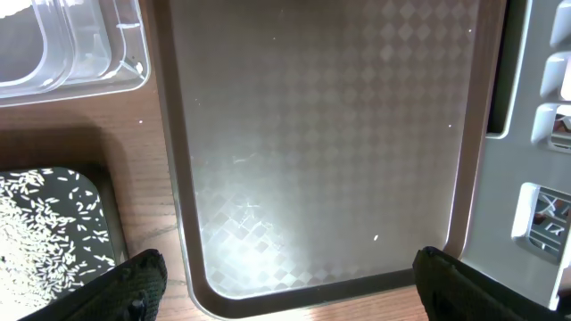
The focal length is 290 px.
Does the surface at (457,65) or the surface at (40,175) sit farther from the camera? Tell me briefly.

The surface at (457,65), it's more distant.

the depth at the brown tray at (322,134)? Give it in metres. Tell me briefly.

Roughly 0.266m.

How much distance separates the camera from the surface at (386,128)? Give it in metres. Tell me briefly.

0.279m.

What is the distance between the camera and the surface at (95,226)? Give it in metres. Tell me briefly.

About 0.245m from the camera.

